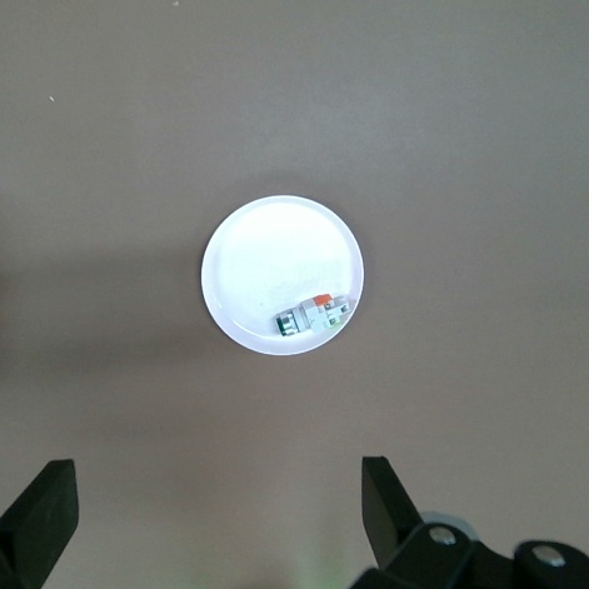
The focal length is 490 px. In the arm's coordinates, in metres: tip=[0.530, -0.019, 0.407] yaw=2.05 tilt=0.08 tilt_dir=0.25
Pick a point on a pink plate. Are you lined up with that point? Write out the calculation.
Pink plate: pixel (261, 258)
Going straight down, the gripper lands at: (245, 273)
Error right in the image ≈ 0.019 m
Error up in the image ≈ 0.017 m
Image right, in the arm's axes = (cos(yaw), sin(yaw)) = (cos(2.05), sin(2.05)) = (-0.461, 0.887)
Image up, in the arm's axes = (-sin(yaw), cos(yaw)) = (-0.887, -0.461)
Move = error right · image right + error up · image up = 0.019 · (-0.461, 0.887) + 0.017 · (-0.887, -0.461) = (-0.024, 0.009) m
Goal = tip + move = (0.530, -0.019) + (-0.024, 0.009) = (0.506, -0.010) m
Distance to move = √((-0.024)² + 0.009²) = 0.026 m
Lined up (within 0.02 m)? 0.026 ≥ 0.02, so no
